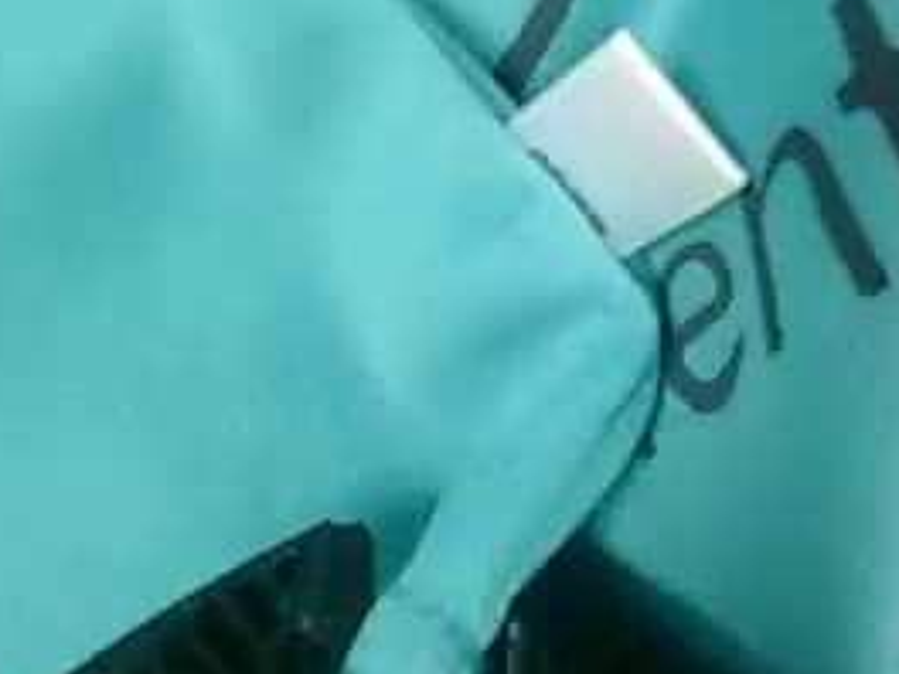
<question>Let's figure out how wide the small white tag seen at (x=628, y=134) is. (in inches)</question>
<answer>0.6</answer>
<question>how far away is the small white tag seen at (x=628, y=134) from the camera in this shot
(in inches)</question>
<answer>4.8</answer>
